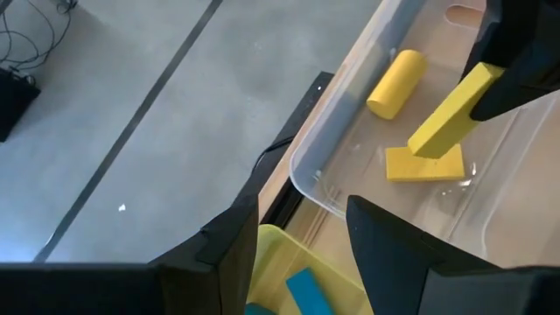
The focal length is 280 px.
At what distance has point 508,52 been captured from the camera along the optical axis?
0.505ft

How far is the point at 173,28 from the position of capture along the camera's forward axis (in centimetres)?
174.6

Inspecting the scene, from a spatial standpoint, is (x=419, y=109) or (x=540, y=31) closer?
(x=540, y=31)

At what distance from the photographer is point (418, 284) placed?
0.207ft

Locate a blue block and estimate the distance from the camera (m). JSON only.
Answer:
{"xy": [305, 289], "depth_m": 0.245}

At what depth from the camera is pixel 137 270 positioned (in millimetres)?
35

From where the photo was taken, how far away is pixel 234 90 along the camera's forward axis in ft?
4.754

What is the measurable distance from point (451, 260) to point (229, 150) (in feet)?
4.355

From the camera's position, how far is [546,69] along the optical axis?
0.429 ft

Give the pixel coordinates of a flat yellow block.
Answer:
(423,164)

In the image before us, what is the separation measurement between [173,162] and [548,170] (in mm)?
1438

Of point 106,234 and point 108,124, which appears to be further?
point 108,124

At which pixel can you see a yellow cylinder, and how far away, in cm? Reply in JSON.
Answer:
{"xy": [395, 82], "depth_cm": 25.8}

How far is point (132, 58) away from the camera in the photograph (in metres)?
1.788

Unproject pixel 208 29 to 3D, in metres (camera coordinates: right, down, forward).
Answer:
(-0.426, -0.761, 1.641)

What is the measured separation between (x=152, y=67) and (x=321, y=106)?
5.598ft

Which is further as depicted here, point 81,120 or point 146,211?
point 81,120

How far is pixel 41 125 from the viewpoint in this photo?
1.885 m

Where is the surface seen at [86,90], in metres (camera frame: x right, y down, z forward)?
(-1.285, -0.458, 1.844)

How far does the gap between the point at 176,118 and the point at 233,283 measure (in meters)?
1.581
